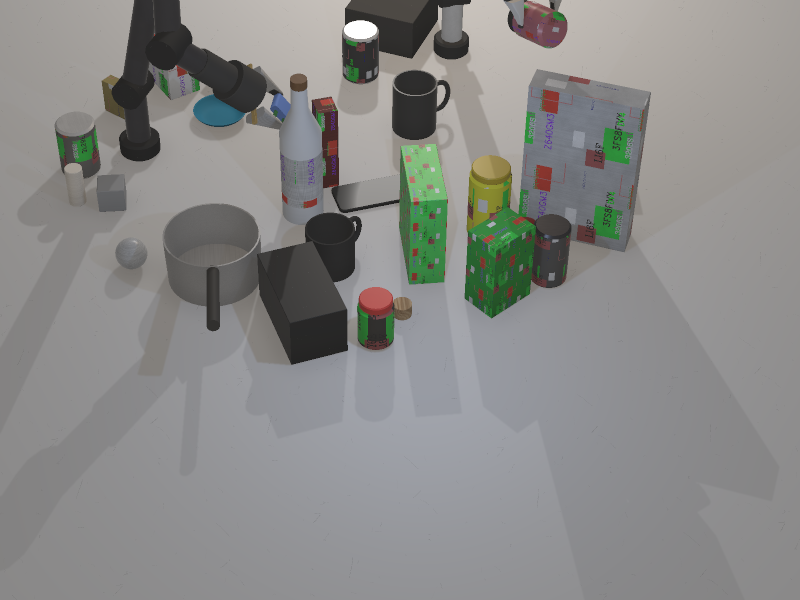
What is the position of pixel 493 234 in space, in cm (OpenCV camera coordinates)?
(15.8, -11.0, 280.4)

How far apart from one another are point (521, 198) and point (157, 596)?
1017 millimetres

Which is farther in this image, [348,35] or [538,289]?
[348,35]

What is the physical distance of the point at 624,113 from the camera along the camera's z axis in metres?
2.81

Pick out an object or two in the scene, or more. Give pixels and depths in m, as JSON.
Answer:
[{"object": "mug", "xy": [335, 242], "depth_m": 2.992}, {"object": "bottle", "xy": [301, 158], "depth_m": 2.952}]

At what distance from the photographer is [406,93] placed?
3271 millimetres

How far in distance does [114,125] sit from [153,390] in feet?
2.41

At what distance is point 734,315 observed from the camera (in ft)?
9.50

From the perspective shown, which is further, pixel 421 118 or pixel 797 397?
pixel 421 118

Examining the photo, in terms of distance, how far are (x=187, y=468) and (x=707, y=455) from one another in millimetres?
827

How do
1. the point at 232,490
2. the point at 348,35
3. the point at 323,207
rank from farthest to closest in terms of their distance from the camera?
the point at 348,35
the point at 323,207
the point at 232,490

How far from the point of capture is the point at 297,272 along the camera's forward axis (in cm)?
281.8

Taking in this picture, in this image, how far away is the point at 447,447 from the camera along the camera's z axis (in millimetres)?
2664

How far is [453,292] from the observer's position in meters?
2.93

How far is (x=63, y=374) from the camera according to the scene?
9.095ft

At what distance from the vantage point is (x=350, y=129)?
3.27m

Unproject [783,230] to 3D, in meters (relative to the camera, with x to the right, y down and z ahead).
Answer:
(0.706, -0.128, 3.064)

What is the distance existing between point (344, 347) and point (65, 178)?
2.128ft
